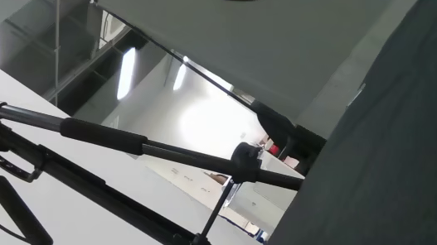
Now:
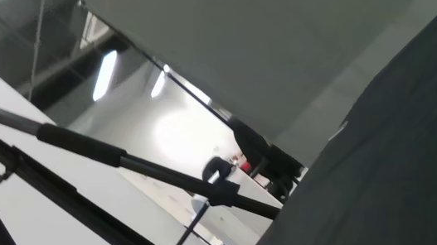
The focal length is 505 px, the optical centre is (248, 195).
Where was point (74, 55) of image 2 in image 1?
[94, 56]
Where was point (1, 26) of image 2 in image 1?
[21, 35]
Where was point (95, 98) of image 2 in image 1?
[119, 97]
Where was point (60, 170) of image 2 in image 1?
[92, 169]
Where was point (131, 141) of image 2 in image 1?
[157, 136]
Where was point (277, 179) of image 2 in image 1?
[306, 159]
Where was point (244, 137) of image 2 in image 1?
[267, 119]
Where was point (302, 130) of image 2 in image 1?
[325, 104]
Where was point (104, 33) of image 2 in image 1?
[121, 31]
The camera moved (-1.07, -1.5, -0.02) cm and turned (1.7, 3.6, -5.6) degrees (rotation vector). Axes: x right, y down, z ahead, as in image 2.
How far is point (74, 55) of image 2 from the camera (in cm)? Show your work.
Match in image 1: (94, 56)
Lens distortion: small
With the camera's turn undone = (94, 56) rotated by (-1.7, -3.6, 5.6) degrees = (74, 53)
Shift in y = 53 - 55 = -2 px, too small to triangulate
Depth: about 571.4 cm
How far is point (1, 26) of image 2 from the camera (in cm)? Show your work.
Match in image 1: (21, 35)
Lens distortion: small
With the camera's turn undone = (21, 35) rotated by (-1.7, -3.6, 5.6) degrees = (1, 24)
Shift in y = 24 - 26 = -2 px, too small to triangulate
Depth: about 452.6 cm
